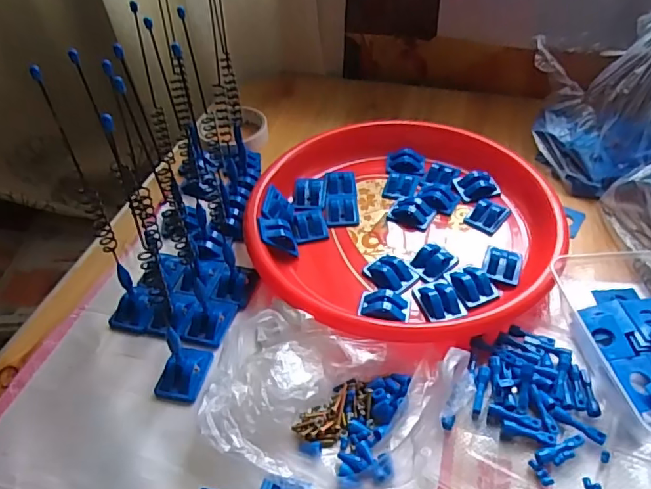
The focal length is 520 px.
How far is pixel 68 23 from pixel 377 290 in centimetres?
78.1

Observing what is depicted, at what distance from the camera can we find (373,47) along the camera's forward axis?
2.505 ft

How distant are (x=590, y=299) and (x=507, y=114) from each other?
338mm

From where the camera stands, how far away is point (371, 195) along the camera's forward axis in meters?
0.572

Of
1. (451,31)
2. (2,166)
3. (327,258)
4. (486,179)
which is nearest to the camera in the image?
(327,258)

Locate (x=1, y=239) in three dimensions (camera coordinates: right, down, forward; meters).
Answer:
(-0.684, -0.011, 1.126)

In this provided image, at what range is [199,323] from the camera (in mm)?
447

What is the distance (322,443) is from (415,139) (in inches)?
14.56

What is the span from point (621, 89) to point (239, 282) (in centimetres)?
43.1

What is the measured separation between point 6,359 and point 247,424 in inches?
9.17

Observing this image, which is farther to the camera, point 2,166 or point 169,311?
point 2,166

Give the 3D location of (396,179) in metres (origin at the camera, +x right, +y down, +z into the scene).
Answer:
(0.079, -0.071, 0.574)

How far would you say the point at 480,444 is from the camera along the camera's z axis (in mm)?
370

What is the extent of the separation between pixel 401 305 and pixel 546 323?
0.126 m

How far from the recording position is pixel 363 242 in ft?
1.709

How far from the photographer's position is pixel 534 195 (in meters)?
0.525

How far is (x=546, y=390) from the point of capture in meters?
0.389

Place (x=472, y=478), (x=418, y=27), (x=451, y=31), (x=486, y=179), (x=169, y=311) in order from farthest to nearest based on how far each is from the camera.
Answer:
(x=451, y=31) → (x=418, y=27) → (x=486, y=179) → (x=169, y=311) → (x=472, y=478)

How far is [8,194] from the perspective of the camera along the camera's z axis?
104.0 cm

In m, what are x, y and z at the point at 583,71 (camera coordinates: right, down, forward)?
(0.306, -0.204, 0.611)

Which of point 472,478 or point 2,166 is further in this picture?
point 2,166

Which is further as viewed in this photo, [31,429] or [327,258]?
[327,258]

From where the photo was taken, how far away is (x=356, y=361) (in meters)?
0.394
